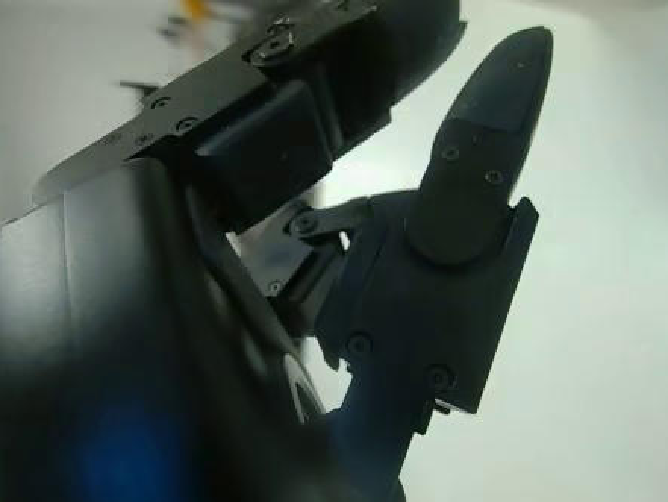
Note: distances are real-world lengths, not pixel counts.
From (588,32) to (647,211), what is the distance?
0.099m

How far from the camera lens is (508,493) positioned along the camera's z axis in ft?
1.062

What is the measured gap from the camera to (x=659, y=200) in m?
0.220

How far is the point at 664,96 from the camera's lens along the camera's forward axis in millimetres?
214

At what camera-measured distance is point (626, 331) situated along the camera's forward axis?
0.782ft

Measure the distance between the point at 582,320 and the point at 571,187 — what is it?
77 millimetres

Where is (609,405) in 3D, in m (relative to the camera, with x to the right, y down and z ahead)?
(0.154, 0.086, 0.248)

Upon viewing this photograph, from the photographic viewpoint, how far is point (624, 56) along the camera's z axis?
0.229 m

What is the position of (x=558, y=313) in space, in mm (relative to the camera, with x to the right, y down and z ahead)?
(136, 38, 274)

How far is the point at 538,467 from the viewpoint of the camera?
29.5 centimetres

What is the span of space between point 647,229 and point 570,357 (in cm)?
8.7

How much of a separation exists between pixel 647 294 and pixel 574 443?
0.103 meters

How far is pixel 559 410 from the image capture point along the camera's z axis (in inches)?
10.93

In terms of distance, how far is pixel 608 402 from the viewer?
0.249 meters

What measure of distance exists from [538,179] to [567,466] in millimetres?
178

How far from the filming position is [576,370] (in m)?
0.266

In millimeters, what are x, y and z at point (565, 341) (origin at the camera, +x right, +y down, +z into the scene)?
(139, 55, 270)
